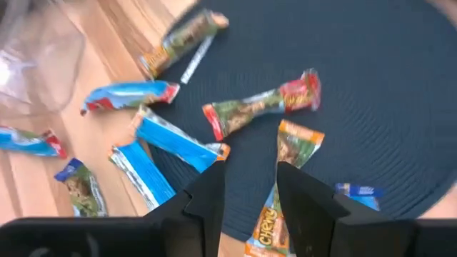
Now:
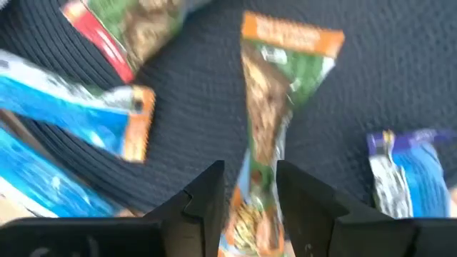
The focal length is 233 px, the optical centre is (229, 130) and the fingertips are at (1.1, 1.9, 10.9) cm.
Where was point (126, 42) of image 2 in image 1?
[226, 123]
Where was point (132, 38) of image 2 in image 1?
[229, 122]
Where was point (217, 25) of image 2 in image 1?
[267, 125]
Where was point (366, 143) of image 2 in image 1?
[335, 187]
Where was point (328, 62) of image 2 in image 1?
[316, 147]
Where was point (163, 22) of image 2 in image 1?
[244, 117]
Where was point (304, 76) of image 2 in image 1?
[304, 151]
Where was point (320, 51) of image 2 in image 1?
[313, 141]
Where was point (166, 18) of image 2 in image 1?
[246, 116]
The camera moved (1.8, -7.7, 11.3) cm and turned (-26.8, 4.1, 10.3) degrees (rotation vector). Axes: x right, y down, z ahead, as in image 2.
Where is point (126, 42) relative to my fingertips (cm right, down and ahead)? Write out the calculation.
Match in image 1: (226, 123)
Lens distortion: small
Without the rotation = (226, 123) rotated by (26.8, -4.1, -10.3) degrees = (195, 6)
Disparity in x = 195 − 126 = 69 px
Pixels from centre = 195 − 229 = -34 px
Depth = (focal length × move right − pixels from centre × move ahead) / disparity = (233 × 1.8 − (-34) × 11.3) / 69 = (419.4 − (-384.2)) / 69 = 803.6 / 69 = 11.6 cm
Right of the camera = (x − centre x) × depth / focal length = (126 − 229) × 11.6 / 233 = -5.1 cm
Down from the camera = (y − centre y) × depth / focal length = (42 − 130) × 11.6 / 233 = -4.4 cm
From the fingertips = (right, down, depth) − fingertips = (-5.1, -4.4, 11.6) − (1.1, 1.9, 10.9) = (-6.2, -6.3, 0.7) cm
Would closing now pinch that exact spot? no
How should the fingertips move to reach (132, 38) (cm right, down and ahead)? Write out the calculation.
Match in image 1: (229, 122)
Lens distortion: small
Without the rotation = (229, 122) rotated by (26.8, -4.1, -10.3) degrees = (198, 4)
Disparity in x = 198 − 132 = 66 px
Pixels from centre = 198 − 229 = -31 px
Depth = (focal length × move right − pixels from centre × move ahead) / disparity = (233 × 1.8 − (-31) × 11.3) / 66 = (419.4 − (-350.3)) / 66 = 769.7 / 66 = 11.7 cm
Right of the camera = (x − centre x) × depth / focal length = (132 − 229) × 11.7 / 233 = -4.9 cm
Down from the camera = (y − centre y) × depth / focal length = (38 − 130) × 11.7 / 233 = -4.6 cm
From the fingertips = (right, down, depth) − fingertips = (-4.9, -4.6, 11.7) − (1.1, 1.9, 10.9) = (-6.0, -6.5, 0.8) cm
Would closing now pinch that exact spot? no
